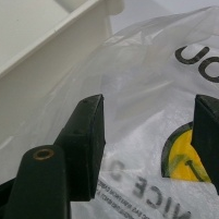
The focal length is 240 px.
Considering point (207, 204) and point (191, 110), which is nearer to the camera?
point (207, 204)

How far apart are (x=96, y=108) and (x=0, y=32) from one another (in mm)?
235

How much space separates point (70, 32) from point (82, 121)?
10.2 cm

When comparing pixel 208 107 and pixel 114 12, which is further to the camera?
pixel 114 12

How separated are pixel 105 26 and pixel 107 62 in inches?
1.69

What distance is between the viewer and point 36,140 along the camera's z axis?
166 mm

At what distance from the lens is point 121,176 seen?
190mm

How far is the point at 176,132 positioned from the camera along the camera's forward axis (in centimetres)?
19.3

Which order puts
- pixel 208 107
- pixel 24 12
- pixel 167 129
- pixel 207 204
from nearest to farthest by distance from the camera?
pixel 208 107, pixel 207 204, pixel 167 129, pixel 24 12

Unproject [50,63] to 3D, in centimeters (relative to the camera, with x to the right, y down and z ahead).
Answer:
(-4.3, -3.4, 18.1)

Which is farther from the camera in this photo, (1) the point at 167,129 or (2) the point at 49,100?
(1) the point at 167,129

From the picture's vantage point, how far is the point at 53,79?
19.8cm

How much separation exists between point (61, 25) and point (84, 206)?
0.135 m

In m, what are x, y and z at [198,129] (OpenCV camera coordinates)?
(0.040, 0.009, 0.101)

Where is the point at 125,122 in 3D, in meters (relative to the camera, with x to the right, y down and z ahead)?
(0.014, 0.011, 0.202)

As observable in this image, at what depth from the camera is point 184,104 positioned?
0.200 metres

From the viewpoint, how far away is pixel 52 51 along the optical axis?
17.2 centimetres

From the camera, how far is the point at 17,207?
0.057 meters

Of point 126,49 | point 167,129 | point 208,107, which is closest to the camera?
point 208,107

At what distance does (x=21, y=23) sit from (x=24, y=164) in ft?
0.815

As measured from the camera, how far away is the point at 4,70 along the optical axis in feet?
0.508

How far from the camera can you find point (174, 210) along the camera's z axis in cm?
17.2

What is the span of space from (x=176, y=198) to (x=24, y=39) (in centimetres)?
22.3
